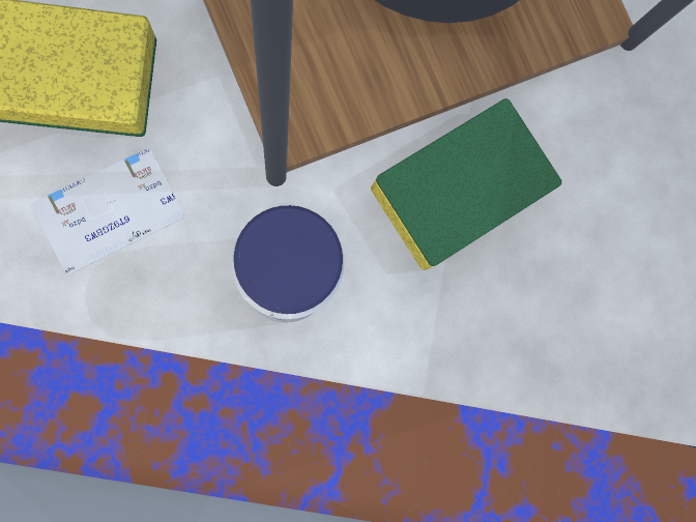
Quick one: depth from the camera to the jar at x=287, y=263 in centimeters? 33.2
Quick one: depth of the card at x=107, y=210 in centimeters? 44.3
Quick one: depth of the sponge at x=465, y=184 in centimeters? 43.7
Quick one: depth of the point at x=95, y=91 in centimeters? 42.1
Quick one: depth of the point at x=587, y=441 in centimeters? 120.9
